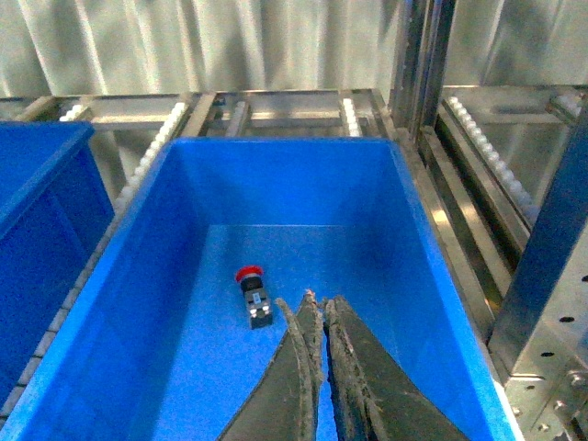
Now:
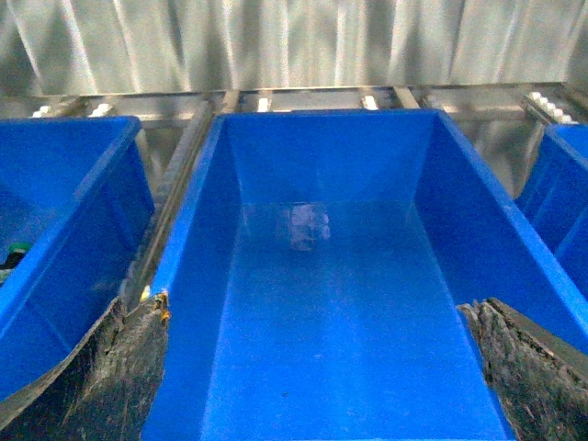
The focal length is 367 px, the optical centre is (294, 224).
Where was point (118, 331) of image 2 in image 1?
on the gripper
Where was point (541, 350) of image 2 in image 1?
on the gripper
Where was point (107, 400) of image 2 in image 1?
on the gripper
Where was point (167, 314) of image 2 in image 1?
on the gripper
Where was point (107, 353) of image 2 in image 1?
on the gripper
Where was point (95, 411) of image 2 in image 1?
on the gripper
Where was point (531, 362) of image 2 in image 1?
on the gripper
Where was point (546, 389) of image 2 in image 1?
on the gripper
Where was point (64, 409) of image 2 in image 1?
on the gripper
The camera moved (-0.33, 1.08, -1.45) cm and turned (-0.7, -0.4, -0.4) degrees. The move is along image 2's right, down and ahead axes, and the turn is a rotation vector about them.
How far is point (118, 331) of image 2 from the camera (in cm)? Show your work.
Match in image 1: it moves with the camera, so can't triangulate
Depth by eye ≈ 8.2 cm
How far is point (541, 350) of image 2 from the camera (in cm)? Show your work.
Match in image 1: it moves with the camera, so can't triangulate
Depth by eye ≈ 7.7 cm
